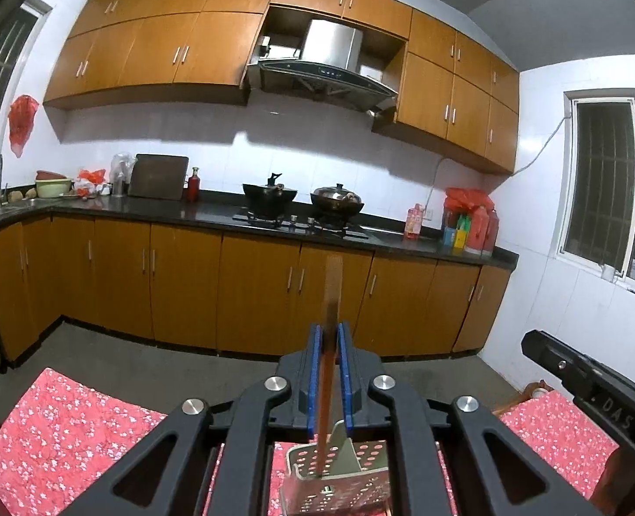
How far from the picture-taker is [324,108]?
1.670m

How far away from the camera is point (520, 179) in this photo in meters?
1.597

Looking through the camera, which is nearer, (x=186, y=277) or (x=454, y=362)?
(x=186, y=277)

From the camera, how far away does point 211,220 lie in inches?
48.05

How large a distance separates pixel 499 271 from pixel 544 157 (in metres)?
0.950

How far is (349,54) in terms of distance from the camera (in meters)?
1.306

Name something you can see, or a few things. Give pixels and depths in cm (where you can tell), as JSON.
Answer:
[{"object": "brown wooden utensil", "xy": [331, 294]}, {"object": "red flowered tablecloth", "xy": [68, 424]}, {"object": "perforated metal utensil holder", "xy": [337, 490], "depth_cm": 18.2}]

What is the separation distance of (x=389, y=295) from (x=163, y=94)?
6.260 feet

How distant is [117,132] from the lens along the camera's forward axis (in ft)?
4.648

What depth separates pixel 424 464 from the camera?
4.1 centimetres

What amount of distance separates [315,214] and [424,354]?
1.197 m

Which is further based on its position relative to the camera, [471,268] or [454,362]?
[454,362]

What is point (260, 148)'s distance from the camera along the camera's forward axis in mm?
1669

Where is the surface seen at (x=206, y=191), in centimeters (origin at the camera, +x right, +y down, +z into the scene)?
(-74.1, -44.2, 165.5)

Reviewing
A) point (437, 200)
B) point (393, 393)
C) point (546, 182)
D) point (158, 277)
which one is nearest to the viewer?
point (393, 393)

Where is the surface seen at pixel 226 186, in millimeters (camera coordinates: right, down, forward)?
(-609, -476, 1692)

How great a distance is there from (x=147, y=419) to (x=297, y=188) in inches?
65.16

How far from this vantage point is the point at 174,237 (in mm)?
1172
